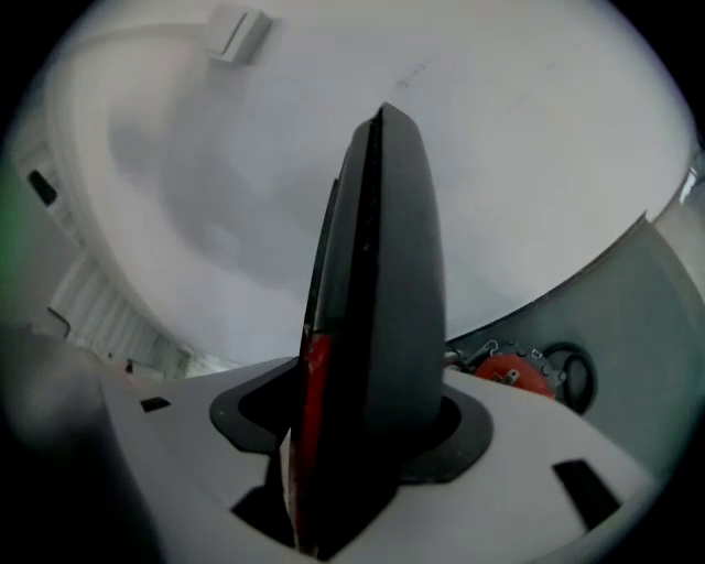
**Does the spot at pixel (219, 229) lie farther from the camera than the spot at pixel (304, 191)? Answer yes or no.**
Yes.

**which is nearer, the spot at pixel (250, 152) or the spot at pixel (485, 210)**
The spot at pixel (250, 152).

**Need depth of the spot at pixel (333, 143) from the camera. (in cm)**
22.7 centimeters.

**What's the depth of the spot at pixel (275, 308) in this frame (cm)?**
63.4 centimeters.

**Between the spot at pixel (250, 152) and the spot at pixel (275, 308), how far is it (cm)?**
54.9 centimeters.

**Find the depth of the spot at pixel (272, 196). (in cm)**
29.8 centimeters.

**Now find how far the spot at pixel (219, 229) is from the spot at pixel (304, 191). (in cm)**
25.8 centimeters.

